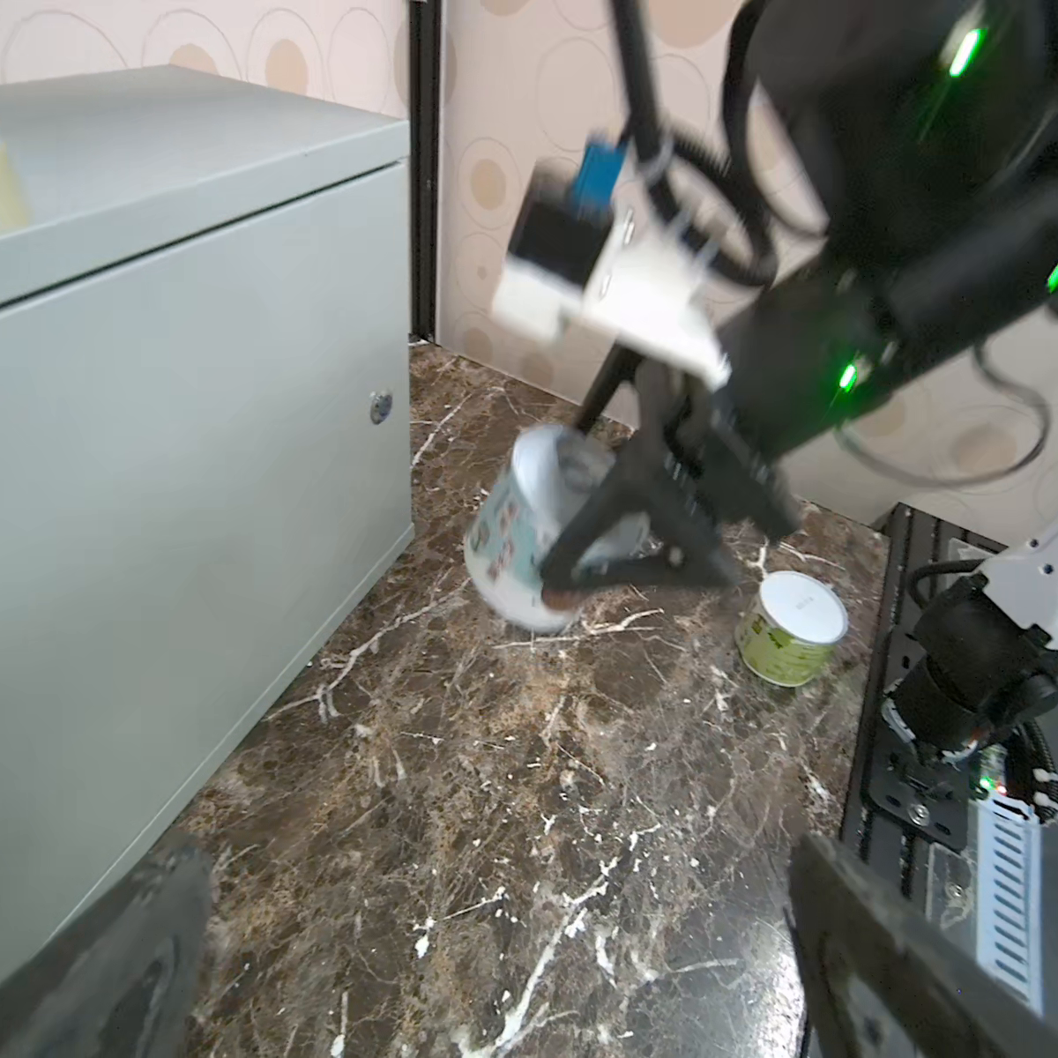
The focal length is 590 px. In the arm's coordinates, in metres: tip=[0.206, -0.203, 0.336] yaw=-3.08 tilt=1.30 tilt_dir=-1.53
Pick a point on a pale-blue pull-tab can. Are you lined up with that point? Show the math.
Pale-blue pull-tab can: at (517, 536)
Where the gripper would land if lowered straight down: below the image
Offset right in the image ≈ 0.018 m
Offset up in the image ≈ 0.163 m
Image right, in the arm's axes = (cos(yaw), sin(yaw)) = (cos(-3.08), sin(-3.08)) = (-0.998, -0.062)
Image up, in the arm's axes = (-sin(yaw), cos(yaw)) = (0.062, -0.998)
Move = offset right × image right + offset up × image up = 0.018 × (-0.998, -0.062) + 0.163 × (0.062, -0.998) = (-0.008, -0.164) m
Goal = tip + move = (0.206, -0.203) + (-0.008, -0.164) = (0.198, -0.367) m
Distance to move = √((-0.008)² + (-0.164)²) = 0.164 m
Lined up (within 0.02 m)? 0.164 ≥ 0.02, so no
